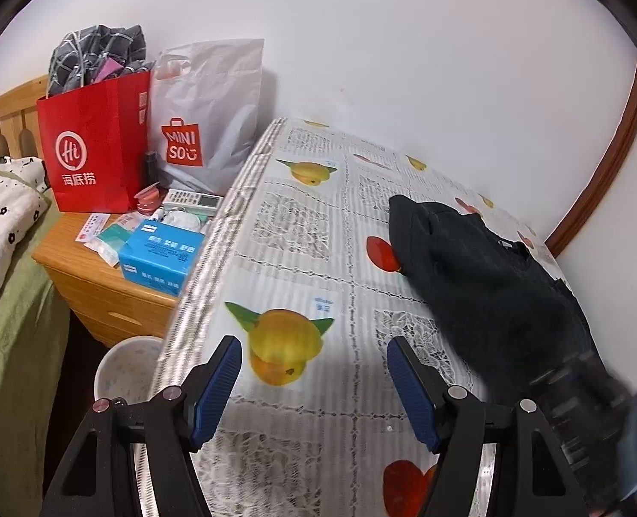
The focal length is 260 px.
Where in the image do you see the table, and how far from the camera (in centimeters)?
(301, 249), 25.1 centimeters

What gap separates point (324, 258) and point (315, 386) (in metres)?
0.12

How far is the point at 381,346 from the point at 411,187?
339 millimetres

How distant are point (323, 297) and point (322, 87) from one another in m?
0.47

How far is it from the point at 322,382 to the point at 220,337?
0.08 meters

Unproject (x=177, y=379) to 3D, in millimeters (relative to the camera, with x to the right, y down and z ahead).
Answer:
(-90, 76, 138)

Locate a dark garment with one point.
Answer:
(489, 283)

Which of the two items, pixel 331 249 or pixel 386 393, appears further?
pixel 331 249

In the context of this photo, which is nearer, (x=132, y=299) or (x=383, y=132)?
(x=132, y=299)

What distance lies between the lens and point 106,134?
0.30m

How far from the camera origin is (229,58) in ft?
1.10

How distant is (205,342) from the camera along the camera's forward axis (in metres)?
0.16

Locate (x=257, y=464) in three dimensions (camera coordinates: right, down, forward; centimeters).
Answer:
(-3.6, 12.0, 11.6)

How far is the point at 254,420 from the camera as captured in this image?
135mm

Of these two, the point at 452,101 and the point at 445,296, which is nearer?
the point at 445,296

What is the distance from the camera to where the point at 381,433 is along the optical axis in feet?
0.50

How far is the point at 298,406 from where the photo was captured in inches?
5.91

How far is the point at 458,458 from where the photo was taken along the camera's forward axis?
0.04 m

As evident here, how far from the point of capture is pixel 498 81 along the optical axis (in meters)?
0.40
